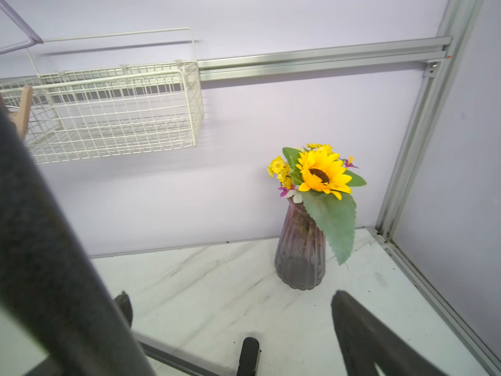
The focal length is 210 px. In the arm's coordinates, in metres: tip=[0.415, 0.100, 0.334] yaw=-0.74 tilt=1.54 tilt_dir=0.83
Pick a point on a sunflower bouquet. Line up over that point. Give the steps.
Sunflower bouquet: pixel (316, 178)
Spot straight below the gripper: below the image
Gap right in the image: about 0.106 m
Gap up in the image: about 0.188 m
Image right, in the arm's axes = (cos(yaw), sin(yaw)) = (cos(-0.74), sin(-0.74)) = (0.738, -0.674)
Image up, in the arm's axes = (-sin(yaw), cos(yaw)) = (0.674, 0.738)
Move = gap right * image right + gap up * image up = 0.106 * (0.738, -0.674) + 0.188 * (0.674, 0.738) = (0.205, 0.067) m
New position = tip + move = (0.415, 0.100) + (0.205, 0.067) = (0.620, 0.167) m
Distance to move = sqrt(0.205^2 + 0.067^2) = 0.216 m
Already lined up (within 0.02 m)? 0.216 >= 0.02, so no
